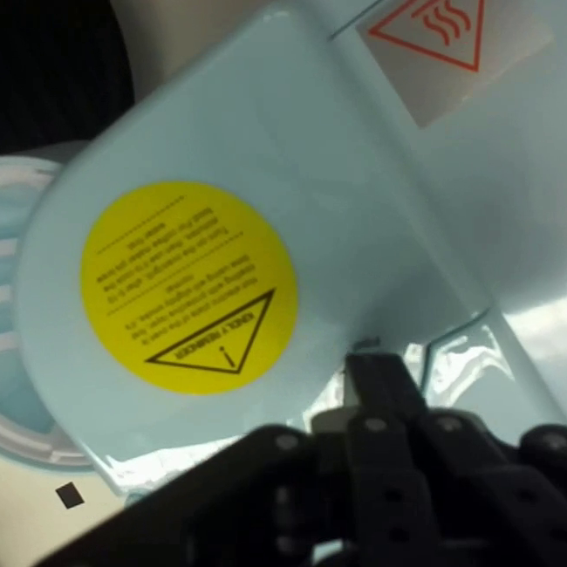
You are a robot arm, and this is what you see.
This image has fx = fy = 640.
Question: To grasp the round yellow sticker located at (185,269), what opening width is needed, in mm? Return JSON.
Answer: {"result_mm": 64}

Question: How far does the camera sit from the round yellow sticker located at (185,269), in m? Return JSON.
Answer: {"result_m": 0.181}

